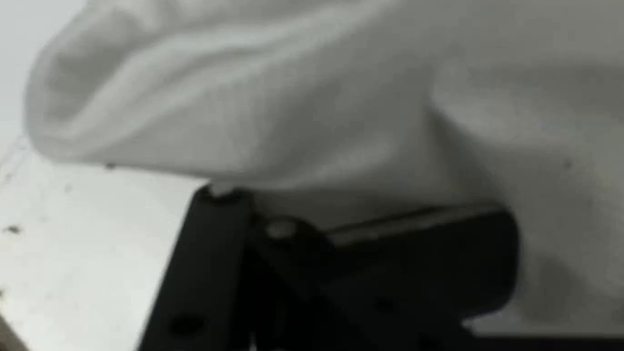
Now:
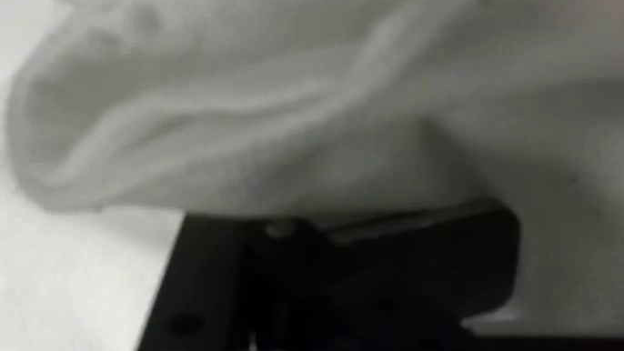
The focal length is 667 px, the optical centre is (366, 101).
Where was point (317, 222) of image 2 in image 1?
moved
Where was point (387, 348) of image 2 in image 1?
on the gripper
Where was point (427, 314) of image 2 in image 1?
on the gripper
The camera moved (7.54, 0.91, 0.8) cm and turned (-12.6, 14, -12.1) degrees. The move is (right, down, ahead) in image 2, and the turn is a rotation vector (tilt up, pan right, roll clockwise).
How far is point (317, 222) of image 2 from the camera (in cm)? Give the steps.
Match in image 1: it moved, so can't triangulate
Depth ≈ 13.3 cm
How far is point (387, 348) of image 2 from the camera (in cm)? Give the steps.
Match in image 1: it moves with the camera, so can't triangulate
Depth ≈ 8.6 cm
